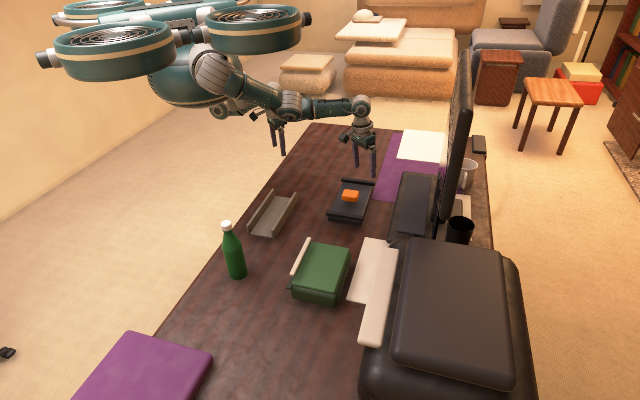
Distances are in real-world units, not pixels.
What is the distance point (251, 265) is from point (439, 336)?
615 mm

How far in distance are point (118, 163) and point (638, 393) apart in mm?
3700

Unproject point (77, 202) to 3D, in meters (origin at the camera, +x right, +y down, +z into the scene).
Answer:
(-1.837, 0.019, 2.762)

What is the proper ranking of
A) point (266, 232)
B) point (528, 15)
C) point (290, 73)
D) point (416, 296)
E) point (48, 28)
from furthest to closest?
point (528, 15) > point (290, 73) > point (48, 28) > point (266, 232) > point (416, 296)

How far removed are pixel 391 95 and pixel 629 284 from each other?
9.144ft

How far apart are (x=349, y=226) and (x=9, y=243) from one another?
2468 mm

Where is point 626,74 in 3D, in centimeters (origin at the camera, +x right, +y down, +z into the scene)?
(314.5, -128.8, 374.3)

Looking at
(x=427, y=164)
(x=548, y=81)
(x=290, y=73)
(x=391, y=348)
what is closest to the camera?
(x=391, y=348)

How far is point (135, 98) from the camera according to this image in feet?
11.851

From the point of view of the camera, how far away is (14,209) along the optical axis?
2.681 m

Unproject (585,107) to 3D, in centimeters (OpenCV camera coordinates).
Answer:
(270.4, -94.2, 371.5)

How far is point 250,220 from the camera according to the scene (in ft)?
3.989

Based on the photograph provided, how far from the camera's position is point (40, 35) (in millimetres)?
2679

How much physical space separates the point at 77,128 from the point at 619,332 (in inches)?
153.56

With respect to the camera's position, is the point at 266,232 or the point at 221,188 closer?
the point at 266,232

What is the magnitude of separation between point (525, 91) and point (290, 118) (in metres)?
2.885

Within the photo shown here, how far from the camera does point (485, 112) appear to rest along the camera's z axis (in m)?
3.723

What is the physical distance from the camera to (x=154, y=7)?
99.5 cm

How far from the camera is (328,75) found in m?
4.229

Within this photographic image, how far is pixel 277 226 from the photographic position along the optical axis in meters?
1.199

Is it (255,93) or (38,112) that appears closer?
(255,93)

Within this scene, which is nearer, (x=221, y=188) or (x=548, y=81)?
(x=221, y=188)

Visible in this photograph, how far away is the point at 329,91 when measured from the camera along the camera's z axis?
14.396ft
